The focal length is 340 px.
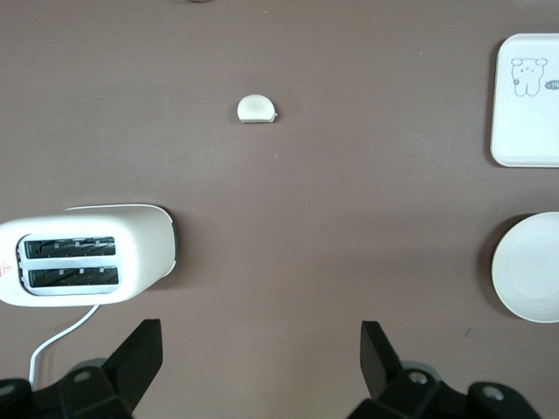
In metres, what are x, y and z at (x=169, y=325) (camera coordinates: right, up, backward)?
(-0.213, -0.210, -0.633)

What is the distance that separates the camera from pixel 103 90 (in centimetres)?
59.4

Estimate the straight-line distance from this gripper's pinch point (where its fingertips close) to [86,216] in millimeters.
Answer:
428

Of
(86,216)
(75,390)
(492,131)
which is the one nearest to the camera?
(75,390)

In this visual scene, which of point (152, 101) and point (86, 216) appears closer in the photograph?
point (86, 216)

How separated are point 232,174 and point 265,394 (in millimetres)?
420

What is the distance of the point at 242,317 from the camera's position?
2.061 feet

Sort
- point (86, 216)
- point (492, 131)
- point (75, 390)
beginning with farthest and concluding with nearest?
1. point (492, 131)
2. point (86, 216)
3. point (75, 390)

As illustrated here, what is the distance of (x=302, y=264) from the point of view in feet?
2.023

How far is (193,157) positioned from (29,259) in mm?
288

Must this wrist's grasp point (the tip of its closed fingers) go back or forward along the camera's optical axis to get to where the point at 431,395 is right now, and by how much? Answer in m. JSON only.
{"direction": "back", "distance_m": 0.068}

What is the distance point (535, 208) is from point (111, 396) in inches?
28.13

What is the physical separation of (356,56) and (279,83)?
0.140 m

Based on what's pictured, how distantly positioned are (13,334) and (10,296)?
0.786ft

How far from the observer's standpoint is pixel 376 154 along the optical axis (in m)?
0.596

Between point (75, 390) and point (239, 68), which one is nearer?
point (75, 390)

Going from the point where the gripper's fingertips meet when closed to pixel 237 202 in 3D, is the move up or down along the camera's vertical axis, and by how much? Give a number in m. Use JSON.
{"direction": "up", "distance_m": 0.081}

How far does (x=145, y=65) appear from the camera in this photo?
589mm

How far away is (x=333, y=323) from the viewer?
2.053 feet

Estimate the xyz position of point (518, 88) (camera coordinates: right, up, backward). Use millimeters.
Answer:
(403, 213, -572)

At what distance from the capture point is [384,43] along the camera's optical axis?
57.7 cm

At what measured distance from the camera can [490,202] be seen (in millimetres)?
599

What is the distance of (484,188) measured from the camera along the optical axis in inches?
23.52

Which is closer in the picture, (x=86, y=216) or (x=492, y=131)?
(x=86, y=216)

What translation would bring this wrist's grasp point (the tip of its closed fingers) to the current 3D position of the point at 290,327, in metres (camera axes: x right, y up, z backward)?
(0.026, -0.151, -0.464)

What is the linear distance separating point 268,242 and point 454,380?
0.437 m

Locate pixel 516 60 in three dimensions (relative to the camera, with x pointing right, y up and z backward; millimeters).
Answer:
(396, 258, -568)
